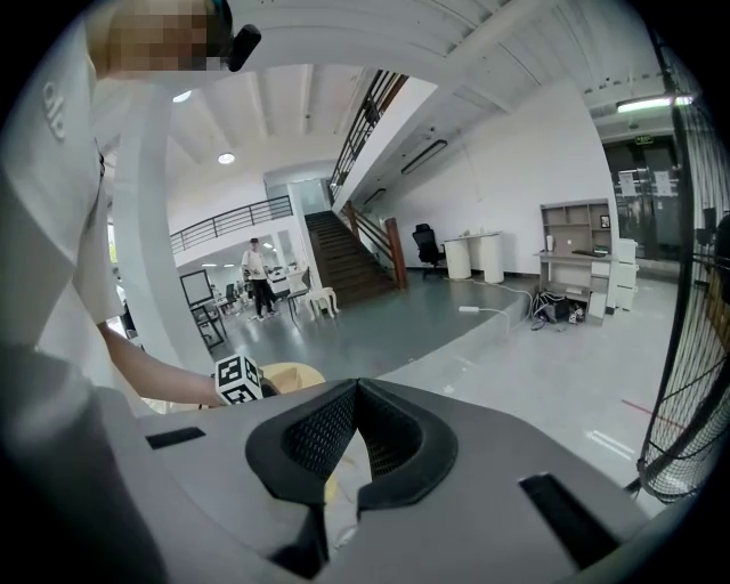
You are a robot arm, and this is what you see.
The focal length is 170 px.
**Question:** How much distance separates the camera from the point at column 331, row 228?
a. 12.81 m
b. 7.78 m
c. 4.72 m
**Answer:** c. 4.72 m

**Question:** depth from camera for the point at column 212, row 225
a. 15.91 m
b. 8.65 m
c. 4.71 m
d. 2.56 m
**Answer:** c. 4.71 m

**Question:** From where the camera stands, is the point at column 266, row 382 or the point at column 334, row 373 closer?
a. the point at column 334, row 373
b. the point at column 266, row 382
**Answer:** b. the point at column 266, row 382

